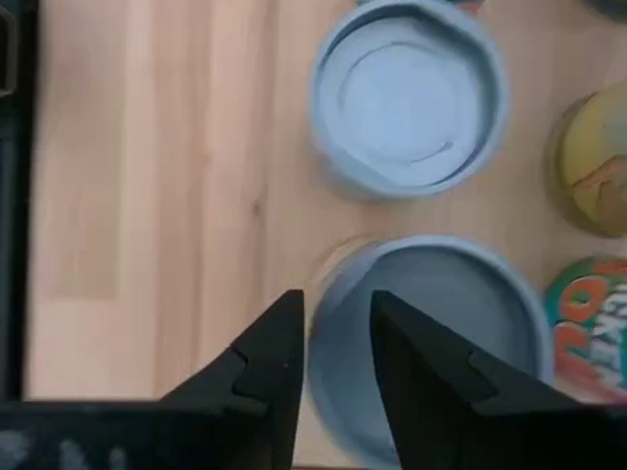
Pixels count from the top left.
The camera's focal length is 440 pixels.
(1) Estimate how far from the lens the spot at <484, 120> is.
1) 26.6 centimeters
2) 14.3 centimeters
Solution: 2) 14.3 centimeters
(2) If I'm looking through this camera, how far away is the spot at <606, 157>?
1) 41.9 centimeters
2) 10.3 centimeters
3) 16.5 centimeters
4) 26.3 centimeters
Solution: 3) 16.5 centimeters
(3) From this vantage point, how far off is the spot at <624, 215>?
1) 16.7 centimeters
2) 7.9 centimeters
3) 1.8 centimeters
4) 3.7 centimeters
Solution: 1) 16.7 centimeters
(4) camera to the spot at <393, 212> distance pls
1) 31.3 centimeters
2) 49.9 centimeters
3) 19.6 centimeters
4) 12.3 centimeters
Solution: 3) 19.6 centimeters
